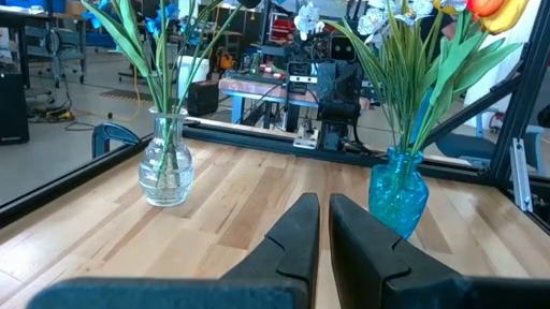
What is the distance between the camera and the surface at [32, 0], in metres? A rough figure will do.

Roughly 4.24 metres

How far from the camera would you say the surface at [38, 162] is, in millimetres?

Roughly 2727 millimetres

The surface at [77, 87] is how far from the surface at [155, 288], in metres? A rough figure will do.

Roughly 5.79 metres

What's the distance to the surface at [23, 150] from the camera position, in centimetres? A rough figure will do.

Roughly 292 centimetres

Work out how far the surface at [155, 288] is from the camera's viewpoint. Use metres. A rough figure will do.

Roughly 0.04 metres

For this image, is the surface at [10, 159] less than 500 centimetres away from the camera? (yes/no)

Yes

